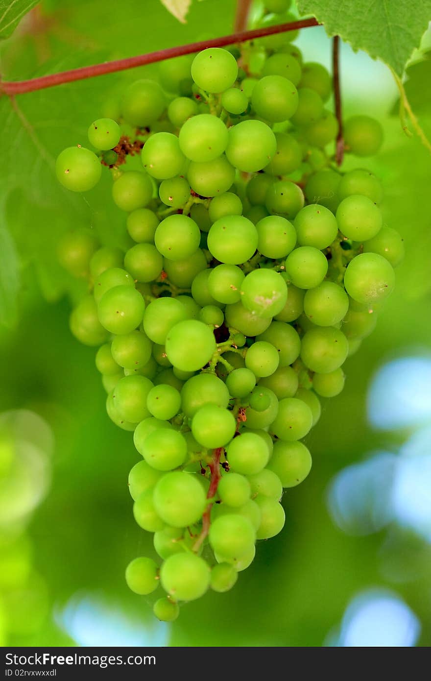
- Tell me the distance between the camera and the reddish brown vine stem near (338, 99).
[A] 60.1 centimetres [B] 29.8 centimetres
- B
- camera to the bunch of green grapes near (228, 295) distance pls
[A] 45.6 centimetres [B] 32.3 centimetres [C] 22.9 centimetres
- C
- How far into the scene is the spot at pixel (189, 274), counting from the camera?
[A] 24.6 centimetres [B] 45.2 centimetres
- A
